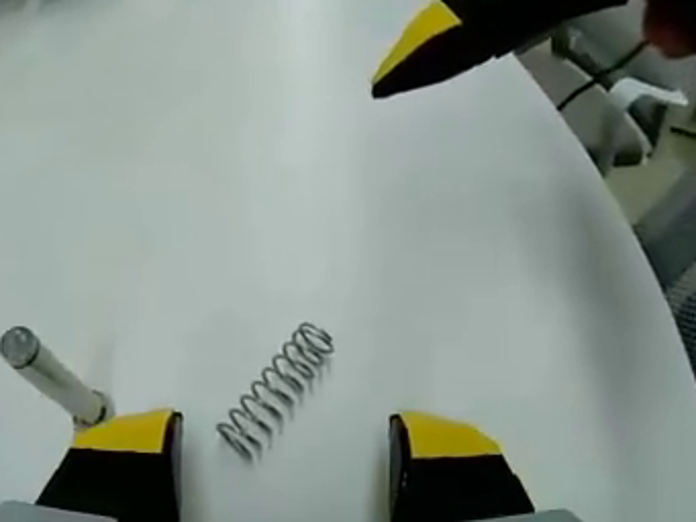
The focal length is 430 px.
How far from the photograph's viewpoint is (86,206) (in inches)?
7.50

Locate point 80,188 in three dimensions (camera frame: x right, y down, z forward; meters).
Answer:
(-0.144, -0.037, 0.198)

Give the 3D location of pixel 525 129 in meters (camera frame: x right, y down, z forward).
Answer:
(0.125, -0.087, 0.270)

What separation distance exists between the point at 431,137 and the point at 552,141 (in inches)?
3.64

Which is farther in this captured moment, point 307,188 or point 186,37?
point 186,37

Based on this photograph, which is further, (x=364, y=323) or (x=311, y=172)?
(x=311, y=172)

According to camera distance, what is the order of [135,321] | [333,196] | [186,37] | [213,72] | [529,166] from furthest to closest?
1. [186,37]
2. [213,72]
3. [529,166]
4. [333,196]
5. [135,321]

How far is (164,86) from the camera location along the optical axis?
0.865 feet

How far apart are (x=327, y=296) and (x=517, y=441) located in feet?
0.318

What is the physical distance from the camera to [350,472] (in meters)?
0.134

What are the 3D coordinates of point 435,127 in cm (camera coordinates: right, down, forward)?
(5.7, -8.3, 25.8)

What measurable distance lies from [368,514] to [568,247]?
0.530 ft

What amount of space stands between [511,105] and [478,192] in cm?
11.3

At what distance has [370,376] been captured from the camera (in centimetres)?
15.7

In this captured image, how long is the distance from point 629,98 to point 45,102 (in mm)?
812

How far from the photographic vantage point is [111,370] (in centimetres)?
14.4

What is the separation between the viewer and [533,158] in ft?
0.825

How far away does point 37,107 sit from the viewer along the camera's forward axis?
24.3 centimetres

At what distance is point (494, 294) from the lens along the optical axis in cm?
18.5

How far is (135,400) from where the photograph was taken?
0.454 ft

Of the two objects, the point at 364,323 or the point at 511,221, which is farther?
the point at 511,221

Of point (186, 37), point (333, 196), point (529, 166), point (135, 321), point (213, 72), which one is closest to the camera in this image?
point (135, 321)

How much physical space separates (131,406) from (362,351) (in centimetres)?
8.9
